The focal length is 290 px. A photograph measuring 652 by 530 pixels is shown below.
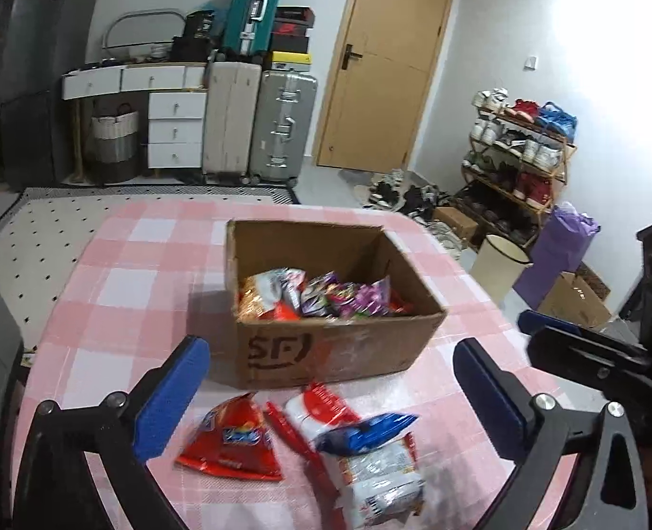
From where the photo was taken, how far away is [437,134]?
2.824 metres

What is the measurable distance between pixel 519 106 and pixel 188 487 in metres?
2.499

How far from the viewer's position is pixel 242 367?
286 millimetres

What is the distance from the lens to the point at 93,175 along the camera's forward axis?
1.783 m

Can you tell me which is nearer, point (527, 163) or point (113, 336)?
point (113, 336)

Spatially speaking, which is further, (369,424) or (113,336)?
(113,336)

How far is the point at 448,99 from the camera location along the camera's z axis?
2582mm

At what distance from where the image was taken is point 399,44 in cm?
229.2

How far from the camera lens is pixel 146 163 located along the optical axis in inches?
76.55

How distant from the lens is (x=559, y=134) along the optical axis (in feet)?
4.294

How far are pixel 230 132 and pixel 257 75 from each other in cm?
46.4

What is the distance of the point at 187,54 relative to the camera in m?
1.489

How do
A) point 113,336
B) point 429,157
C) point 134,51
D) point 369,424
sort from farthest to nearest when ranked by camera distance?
point 429,157
point 134,51
point 113,336
point 369,424

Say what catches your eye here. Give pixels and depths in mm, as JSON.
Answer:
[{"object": "cardboard box", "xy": [334, 350], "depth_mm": 296}]

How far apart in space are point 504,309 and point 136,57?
3168 mm

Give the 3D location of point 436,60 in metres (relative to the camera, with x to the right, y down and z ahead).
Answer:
(1.204, -2.224, 2.474)

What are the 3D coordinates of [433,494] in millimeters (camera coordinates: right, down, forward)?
(116, 254, 235)

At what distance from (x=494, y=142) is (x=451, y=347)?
195.6 centimetres
